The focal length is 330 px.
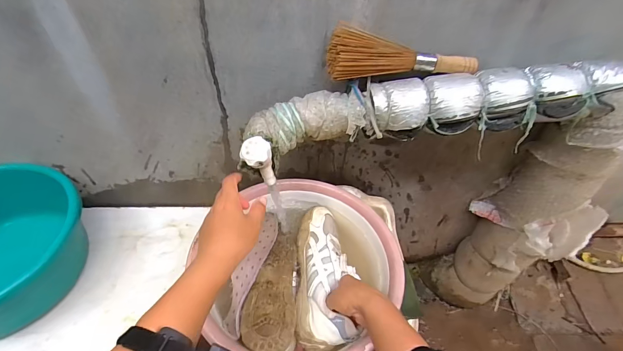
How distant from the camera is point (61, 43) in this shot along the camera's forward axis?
0.516 meters

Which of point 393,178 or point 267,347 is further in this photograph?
point 393,178

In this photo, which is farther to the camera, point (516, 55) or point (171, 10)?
point (516, 55)

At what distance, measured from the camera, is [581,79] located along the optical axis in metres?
0.512

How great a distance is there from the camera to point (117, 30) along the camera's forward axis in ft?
1.651

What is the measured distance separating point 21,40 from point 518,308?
1.439 meters

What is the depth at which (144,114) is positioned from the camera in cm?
62.4

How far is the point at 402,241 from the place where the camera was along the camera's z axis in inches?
39.98

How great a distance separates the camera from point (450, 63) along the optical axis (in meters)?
0.536

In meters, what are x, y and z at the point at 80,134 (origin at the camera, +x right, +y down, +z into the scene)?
(-0.462, -0.083, 0.655)

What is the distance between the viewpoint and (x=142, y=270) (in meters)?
0.698

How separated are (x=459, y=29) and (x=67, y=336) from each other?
87.0cm

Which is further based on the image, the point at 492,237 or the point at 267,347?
the point at 492,237

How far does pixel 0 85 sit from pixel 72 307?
42.5 cm

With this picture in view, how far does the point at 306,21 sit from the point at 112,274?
2.090 feet

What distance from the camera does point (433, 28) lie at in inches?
20.47

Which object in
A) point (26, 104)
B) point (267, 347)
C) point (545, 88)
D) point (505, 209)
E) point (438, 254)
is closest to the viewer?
point (267, 347)

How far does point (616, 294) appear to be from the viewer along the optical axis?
1.141m

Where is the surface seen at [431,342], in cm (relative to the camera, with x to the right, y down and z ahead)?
(36.8, 51.2, 100.6)

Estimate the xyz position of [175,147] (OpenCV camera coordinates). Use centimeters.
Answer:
(-28.6, -5.9, 68.8)

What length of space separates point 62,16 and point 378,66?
0.479 m

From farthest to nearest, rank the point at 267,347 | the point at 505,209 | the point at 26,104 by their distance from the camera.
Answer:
the point at 505,209, the point at 26,104, the point at 267,347

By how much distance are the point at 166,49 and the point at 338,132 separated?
309 mm
